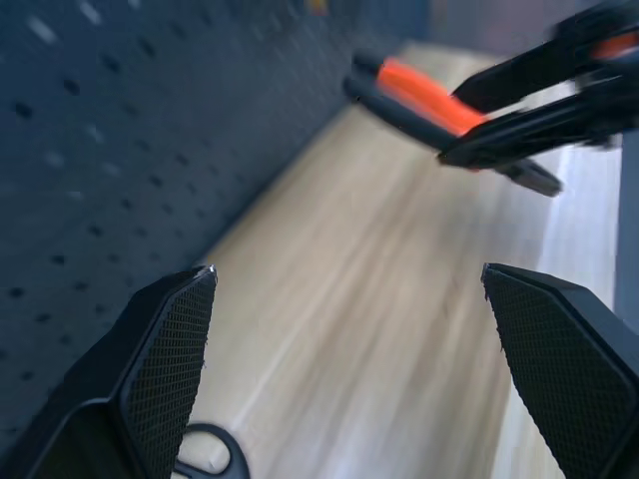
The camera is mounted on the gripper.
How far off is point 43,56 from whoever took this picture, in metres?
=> 0.161 metres
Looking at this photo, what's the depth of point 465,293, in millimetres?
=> 292 millimetres
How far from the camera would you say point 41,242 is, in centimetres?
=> 19.2 centimetres
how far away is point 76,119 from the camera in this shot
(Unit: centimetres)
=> 18.3 centimetres
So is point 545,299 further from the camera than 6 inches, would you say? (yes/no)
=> no
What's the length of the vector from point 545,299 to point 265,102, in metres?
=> 0.281 metres
